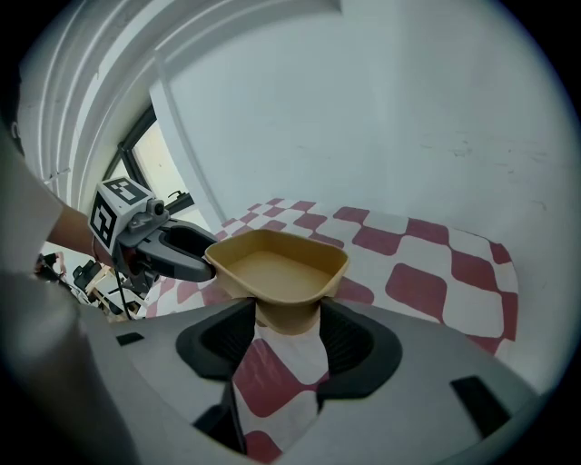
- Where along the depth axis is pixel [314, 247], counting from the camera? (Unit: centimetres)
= 14.6
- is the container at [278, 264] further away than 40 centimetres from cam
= No.
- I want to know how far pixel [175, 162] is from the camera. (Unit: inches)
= 22.3
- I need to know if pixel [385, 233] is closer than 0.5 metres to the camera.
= Yes.
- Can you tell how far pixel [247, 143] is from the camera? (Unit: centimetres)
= 56.5
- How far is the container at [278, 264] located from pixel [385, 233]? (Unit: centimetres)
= 21.9
